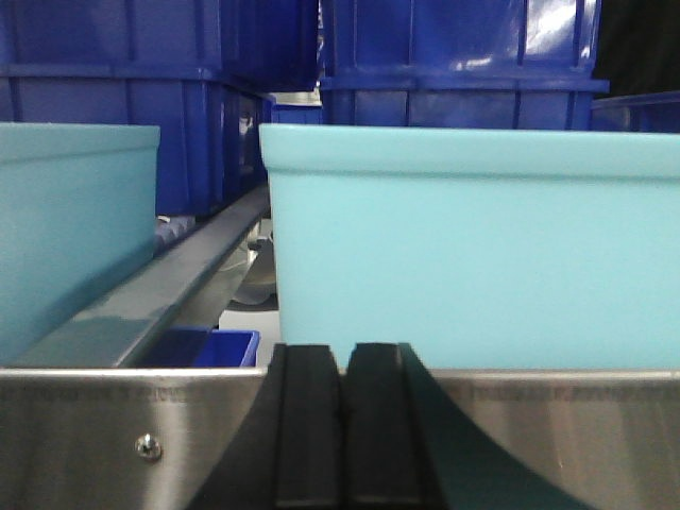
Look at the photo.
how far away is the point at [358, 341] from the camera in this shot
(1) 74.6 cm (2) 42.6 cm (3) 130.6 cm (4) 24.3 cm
4
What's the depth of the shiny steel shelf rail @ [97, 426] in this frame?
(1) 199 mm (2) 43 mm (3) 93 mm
1
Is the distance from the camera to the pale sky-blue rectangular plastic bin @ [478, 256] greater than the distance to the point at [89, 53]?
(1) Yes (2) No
2
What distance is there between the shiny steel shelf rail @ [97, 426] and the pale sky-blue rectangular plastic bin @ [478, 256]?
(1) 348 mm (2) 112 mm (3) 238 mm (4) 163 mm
4
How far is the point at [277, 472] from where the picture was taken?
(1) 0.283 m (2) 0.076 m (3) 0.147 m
2
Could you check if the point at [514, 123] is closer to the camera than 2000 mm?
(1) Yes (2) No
1
